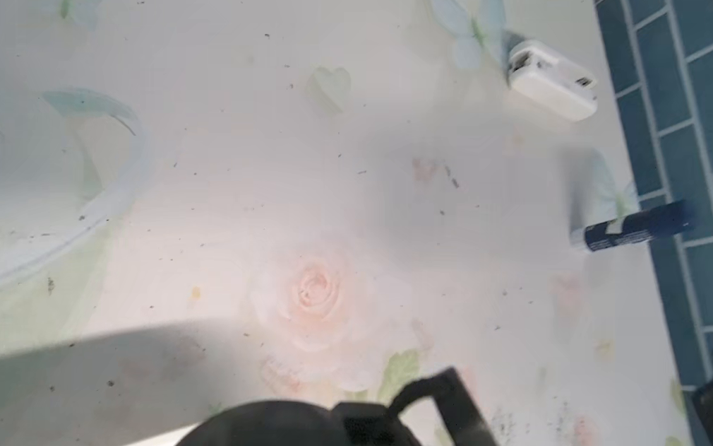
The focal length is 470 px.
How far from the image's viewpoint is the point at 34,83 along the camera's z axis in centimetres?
26.3

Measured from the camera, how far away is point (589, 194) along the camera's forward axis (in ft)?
1.842

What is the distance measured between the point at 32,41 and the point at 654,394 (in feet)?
2.124

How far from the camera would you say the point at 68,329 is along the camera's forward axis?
0.794 ft

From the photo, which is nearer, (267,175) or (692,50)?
(267,175)

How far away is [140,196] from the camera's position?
0.283 metres

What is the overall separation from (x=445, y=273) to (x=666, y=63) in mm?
389

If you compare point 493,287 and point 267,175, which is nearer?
point 267,175

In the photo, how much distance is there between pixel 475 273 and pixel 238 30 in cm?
27.2

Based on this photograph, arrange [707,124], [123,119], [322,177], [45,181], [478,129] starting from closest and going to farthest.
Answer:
[45,181] < [123,119] < [322,177] < [478,129] < [707,124]

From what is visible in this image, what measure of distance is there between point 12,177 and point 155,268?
92mm

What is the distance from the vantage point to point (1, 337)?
223mm

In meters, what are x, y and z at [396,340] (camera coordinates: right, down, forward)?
(0.029, 0.087, 0.370)

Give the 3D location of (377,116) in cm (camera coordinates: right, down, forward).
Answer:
(1.4, -8.0, 41.1)

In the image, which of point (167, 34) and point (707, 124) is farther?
point (707, 124)

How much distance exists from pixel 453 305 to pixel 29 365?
316mm

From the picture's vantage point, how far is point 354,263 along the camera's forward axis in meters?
0.364

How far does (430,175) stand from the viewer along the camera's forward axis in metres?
0.430

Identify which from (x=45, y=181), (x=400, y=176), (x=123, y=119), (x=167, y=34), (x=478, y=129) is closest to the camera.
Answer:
(x=45, y=181)

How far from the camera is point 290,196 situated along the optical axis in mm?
346

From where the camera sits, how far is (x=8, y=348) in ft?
0.733

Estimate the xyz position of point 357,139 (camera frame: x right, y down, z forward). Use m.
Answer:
(-0.002, -0.060, 0.393)

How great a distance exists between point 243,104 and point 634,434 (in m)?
0.494
